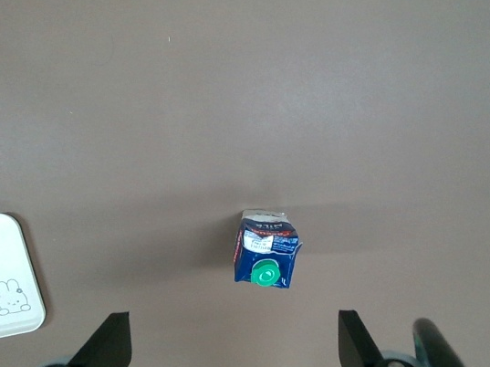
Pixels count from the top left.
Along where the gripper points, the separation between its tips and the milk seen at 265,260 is 9.7 inches.
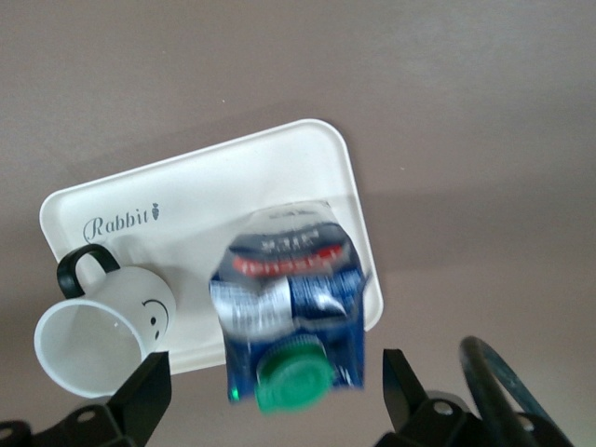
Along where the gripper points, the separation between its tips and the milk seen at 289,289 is 0.9 inches.
